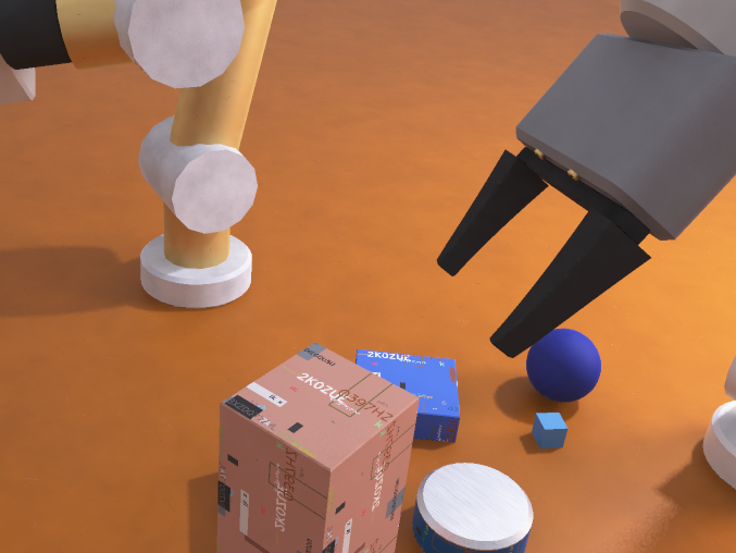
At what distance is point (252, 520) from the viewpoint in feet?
1.499

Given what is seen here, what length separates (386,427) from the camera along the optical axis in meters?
0.435

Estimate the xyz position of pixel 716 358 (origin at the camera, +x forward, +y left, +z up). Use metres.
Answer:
(0.890, -0.356, -0.084)

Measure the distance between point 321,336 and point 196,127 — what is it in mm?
232

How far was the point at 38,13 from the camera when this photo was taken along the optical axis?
0.613 m

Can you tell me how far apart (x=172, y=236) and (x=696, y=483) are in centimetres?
52.9

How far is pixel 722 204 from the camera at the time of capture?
48.60 inches

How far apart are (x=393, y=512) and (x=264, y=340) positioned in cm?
37.5

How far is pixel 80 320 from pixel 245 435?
45.7 cm

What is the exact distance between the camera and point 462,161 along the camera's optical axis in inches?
50.14

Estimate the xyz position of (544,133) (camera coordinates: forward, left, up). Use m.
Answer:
(0.316, -0.064, 0.052)

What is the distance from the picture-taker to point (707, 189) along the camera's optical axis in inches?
10.04

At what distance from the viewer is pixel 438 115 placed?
56.41 inches

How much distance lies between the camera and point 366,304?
912mm
